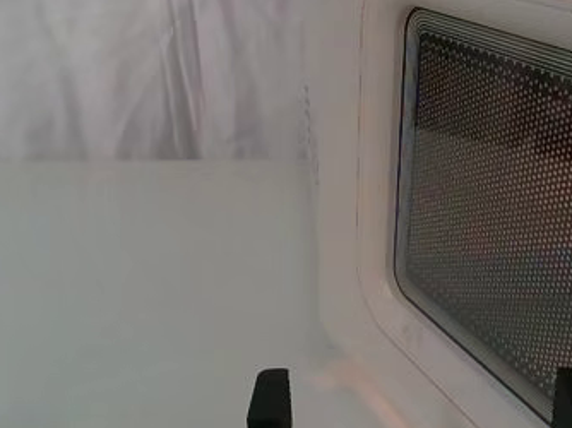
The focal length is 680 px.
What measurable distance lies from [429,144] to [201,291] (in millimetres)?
224

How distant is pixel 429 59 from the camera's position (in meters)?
0.25

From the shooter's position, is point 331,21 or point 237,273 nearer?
point 331,21

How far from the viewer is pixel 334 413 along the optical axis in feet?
1.10

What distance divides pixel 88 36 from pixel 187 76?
0.10 metres

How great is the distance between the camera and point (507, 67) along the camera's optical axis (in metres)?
0.21

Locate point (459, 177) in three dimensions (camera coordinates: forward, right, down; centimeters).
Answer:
(24.7, 6.5, -1.4)

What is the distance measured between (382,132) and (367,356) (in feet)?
0.40

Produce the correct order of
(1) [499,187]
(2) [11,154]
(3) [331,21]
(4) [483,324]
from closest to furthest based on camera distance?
(1) [499,187], (4) [483,324], (3) [331,21], (2) [11,154]

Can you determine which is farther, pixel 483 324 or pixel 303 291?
pixel 303 291

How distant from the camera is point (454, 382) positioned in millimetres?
274

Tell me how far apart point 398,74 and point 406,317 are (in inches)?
4.20

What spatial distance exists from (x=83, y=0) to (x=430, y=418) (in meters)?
0.52

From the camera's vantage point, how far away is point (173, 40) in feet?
2.16

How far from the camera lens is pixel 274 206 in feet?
1.80

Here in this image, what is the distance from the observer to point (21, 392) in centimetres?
36.6

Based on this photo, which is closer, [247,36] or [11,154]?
[247,36]

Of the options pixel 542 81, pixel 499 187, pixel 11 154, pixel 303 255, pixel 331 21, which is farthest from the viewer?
pixel 11 154

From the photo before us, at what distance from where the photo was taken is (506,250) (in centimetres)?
23.2

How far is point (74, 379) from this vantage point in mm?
373

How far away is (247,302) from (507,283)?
0.22m

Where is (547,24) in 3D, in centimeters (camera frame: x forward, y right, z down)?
(18.0, 7.3, -5.3)

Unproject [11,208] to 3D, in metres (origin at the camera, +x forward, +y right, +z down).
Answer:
(0.561, -0.210, -0.006)
